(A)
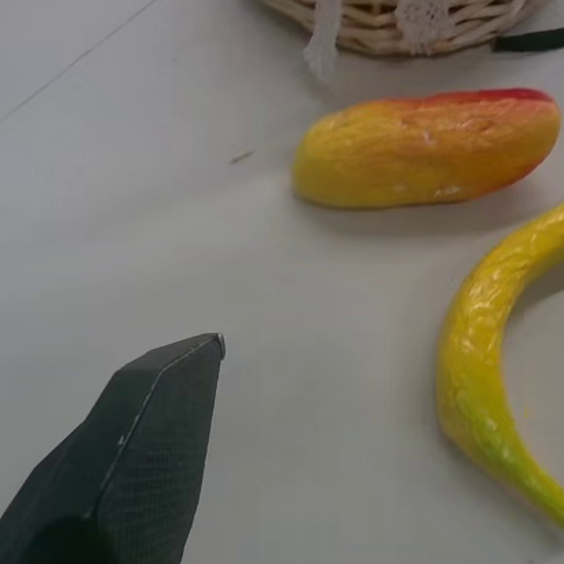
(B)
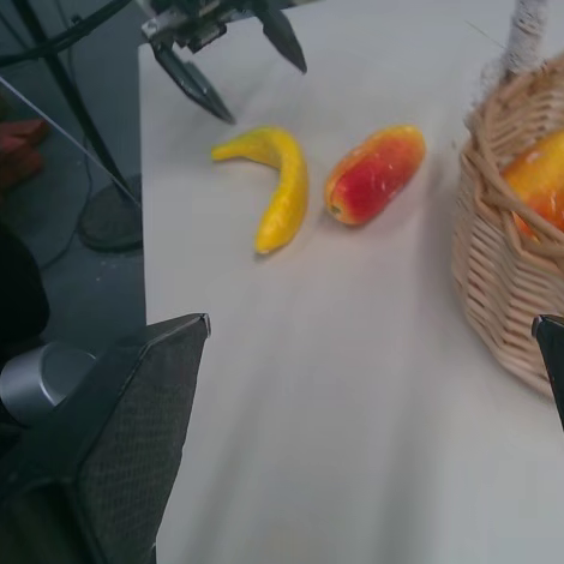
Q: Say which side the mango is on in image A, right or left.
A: right
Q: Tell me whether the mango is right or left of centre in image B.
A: right
